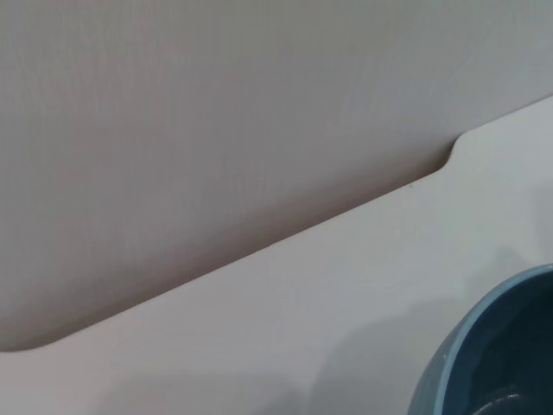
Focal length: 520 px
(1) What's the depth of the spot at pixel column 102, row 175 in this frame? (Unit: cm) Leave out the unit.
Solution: 25.8
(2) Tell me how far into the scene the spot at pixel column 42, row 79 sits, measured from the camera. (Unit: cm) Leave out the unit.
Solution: 21.0
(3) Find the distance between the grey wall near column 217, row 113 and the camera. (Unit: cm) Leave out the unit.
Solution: 27.1
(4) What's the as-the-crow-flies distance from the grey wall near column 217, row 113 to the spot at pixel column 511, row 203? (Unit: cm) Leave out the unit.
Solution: 23.8
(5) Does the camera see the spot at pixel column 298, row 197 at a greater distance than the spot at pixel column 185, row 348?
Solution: yep
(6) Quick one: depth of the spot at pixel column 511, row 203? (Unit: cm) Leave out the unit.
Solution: 38.7
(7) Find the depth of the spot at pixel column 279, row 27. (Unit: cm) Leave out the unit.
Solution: 25.5
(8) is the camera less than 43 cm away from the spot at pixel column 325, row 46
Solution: yep
